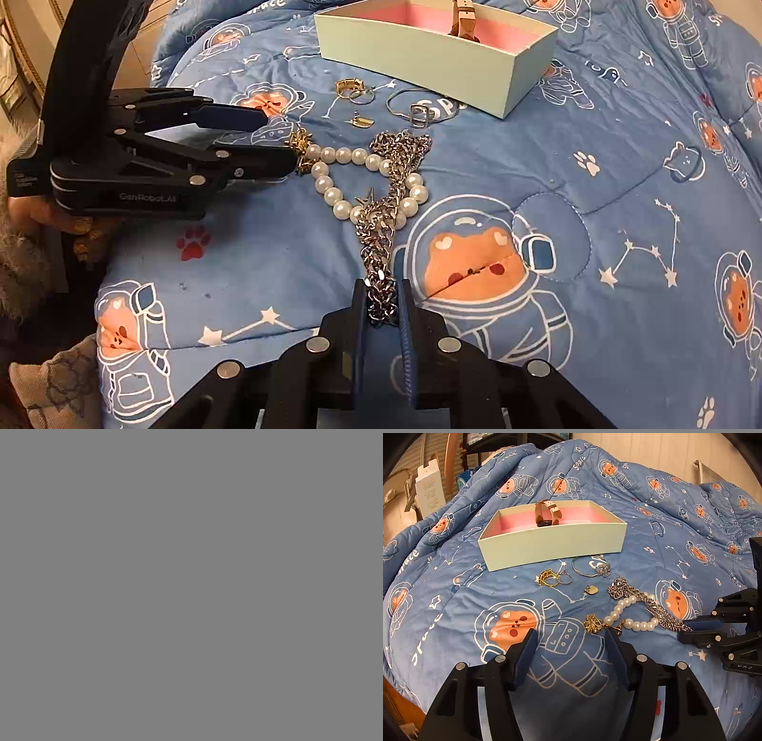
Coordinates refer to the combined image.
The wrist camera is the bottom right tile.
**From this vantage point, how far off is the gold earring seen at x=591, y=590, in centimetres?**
~16.0cm

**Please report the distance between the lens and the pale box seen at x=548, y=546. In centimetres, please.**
~17.5cm

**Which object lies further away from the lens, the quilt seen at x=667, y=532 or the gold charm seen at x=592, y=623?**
the quilt

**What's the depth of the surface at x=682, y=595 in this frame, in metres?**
~0.165m

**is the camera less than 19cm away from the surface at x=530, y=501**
no

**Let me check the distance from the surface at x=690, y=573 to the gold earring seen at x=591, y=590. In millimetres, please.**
~205mm

